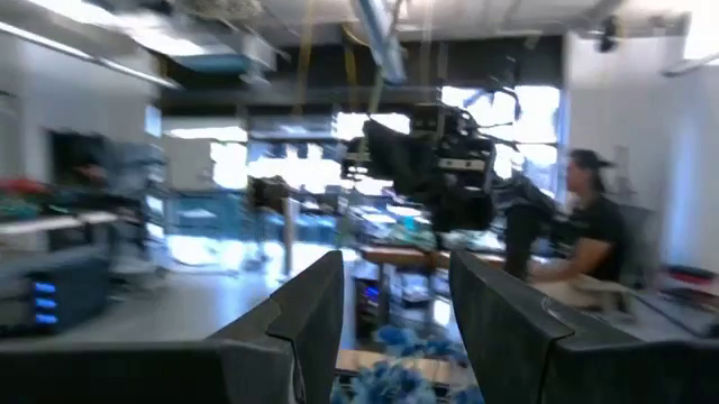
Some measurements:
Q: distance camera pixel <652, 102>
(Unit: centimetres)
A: 380cm
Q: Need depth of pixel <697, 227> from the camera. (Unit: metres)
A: 3.65m
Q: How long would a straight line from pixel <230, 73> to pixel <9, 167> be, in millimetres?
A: 2508mm
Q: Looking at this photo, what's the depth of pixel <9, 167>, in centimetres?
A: 357cm
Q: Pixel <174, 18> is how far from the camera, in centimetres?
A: 372cm
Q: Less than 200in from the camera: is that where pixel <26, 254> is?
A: Yes
